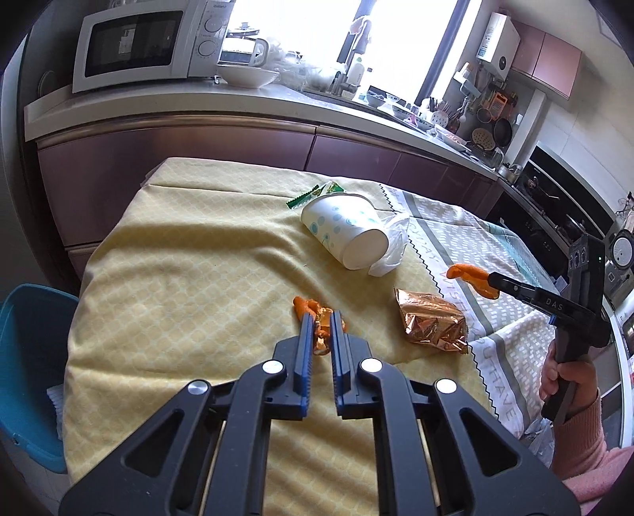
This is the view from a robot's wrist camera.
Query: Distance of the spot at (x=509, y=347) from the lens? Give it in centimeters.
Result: 23.7 cm.
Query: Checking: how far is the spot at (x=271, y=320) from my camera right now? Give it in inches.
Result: 7.1 in.
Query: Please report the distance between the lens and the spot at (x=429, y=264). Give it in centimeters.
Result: 31.0 cm.
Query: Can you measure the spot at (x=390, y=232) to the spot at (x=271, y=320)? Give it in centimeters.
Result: 15.3 cm.
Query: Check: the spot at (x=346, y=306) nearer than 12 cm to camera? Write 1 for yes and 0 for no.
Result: 0
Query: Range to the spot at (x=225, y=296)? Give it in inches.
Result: 7.2 in.
